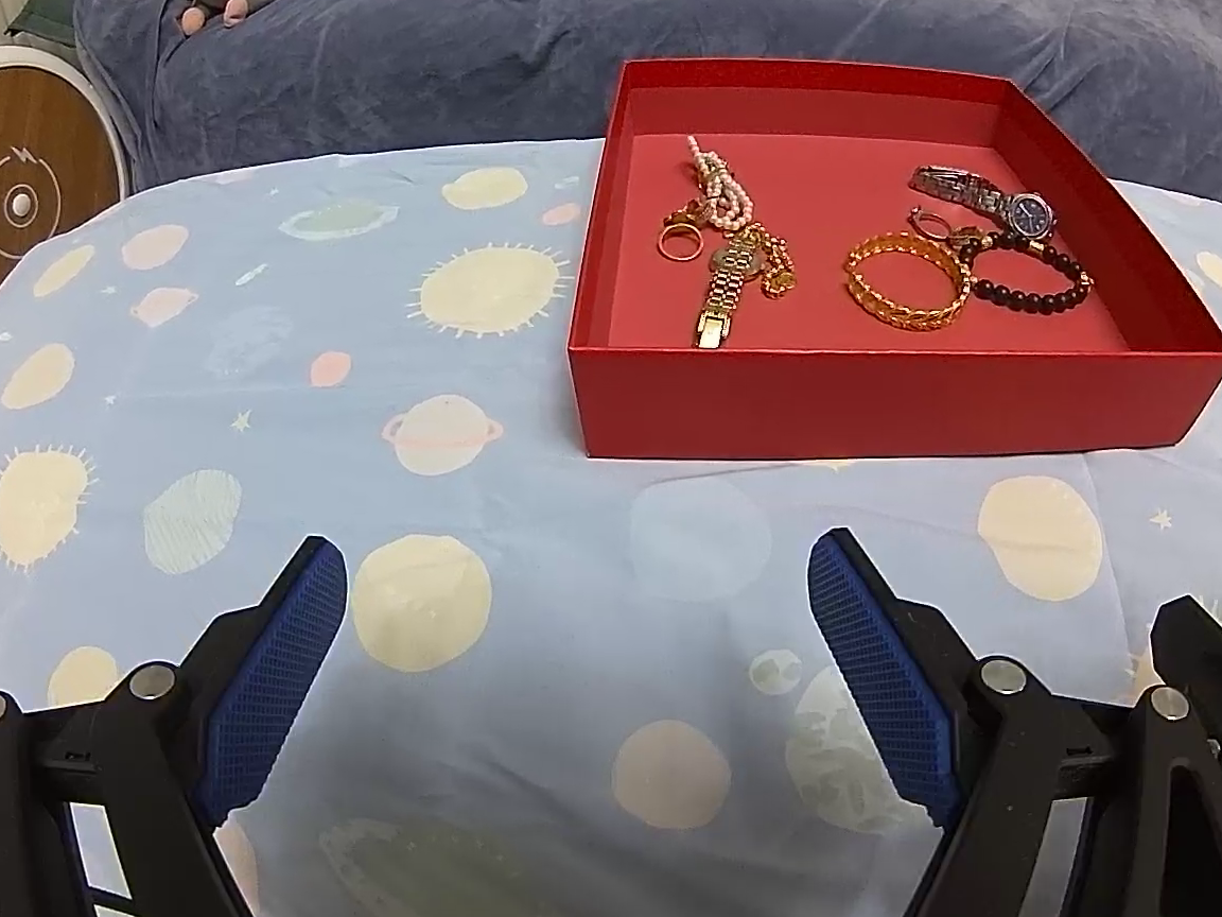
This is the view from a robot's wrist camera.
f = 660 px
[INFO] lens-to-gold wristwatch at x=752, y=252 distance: 0.274 m
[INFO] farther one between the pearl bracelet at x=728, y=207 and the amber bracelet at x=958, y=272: The pearl bracelet
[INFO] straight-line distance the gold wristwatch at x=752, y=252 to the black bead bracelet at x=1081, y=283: 0.161 m
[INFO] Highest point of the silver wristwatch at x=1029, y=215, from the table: 0.017 m
